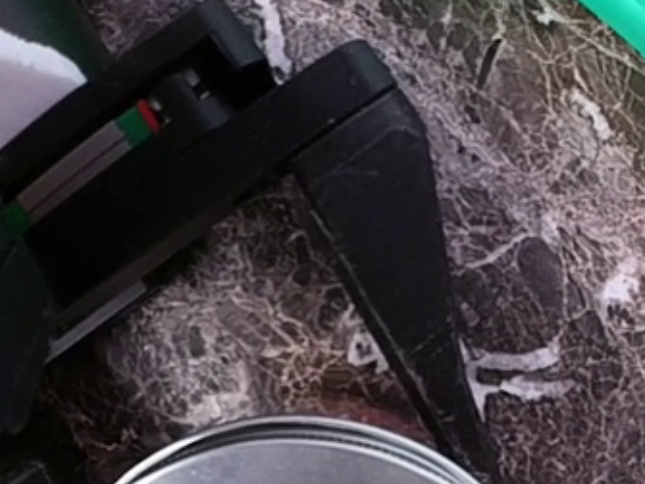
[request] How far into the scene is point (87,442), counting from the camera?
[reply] 0.159 m
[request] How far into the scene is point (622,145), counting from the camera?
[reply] 0.169 m
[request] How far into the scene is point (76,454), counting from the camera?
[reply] 0.159 m
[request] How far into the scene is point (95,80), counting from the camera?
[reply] 0.093 m
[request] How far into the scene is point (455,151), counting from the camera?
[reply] 0.169 m
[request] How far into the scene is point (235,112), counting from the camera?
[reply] 0.096 m
